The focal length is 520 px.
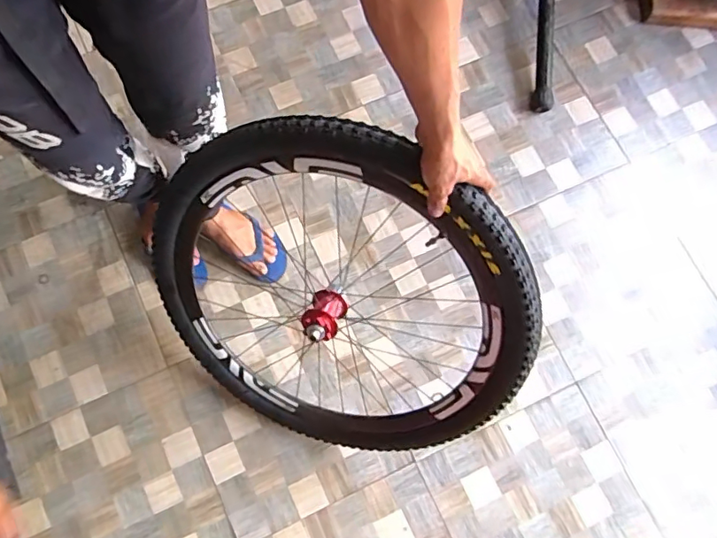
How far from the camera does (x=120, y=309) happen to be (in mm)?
1103

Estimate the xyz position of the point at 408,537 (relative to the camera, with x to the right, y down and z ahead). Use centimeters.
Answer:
(9.6, 54.6, 106.5)

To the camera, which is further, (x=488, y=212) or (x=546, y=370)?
(x=546, y=370)

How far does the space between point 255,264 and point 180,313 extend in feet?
0.76

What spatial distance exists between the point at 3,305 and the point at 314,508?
800mm

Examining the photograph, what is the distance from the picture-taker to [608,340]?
1.22 meters

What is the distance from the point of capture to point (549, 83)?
132.8cm

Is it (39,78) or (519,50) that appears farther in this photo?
(519,50)

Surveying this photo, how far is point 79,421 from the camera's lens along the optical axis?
1.05 m

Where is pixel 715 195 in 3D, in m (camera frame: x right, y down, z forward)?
(0.832, -0.171, 1.322)

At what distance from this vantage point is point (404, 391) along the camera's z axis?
113.5 centimetres

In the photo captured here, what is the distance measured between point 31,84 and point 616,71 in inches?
53.13

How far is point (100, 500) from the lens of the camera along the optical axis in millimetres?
1021

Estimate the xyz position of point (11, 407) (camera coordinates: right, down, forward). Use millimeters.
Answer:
(-734, 292, 1027)

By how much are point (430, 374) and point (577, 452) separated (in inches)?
13.96

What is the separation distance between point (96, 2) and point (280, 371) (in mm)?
762

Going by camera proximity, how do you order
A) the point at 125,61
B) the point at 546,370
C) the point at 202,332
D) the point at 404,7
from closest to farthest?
the point at 404,7
the point at 125,61
the point at 202,332
the point at 546,370

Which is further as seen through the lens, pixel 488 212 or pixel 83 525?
pixel 83 525

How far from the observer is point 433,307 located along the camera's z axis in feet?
3.93

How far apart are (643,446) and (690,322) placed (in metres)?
0.30

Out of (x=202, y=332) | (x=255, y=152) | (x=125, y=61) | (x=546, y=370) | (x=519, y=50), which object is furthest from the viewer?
(x=519, y=50)

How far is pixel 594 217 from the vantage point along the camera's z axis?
4.260 ft

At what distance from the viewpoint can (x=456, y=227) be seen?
72.2 cm
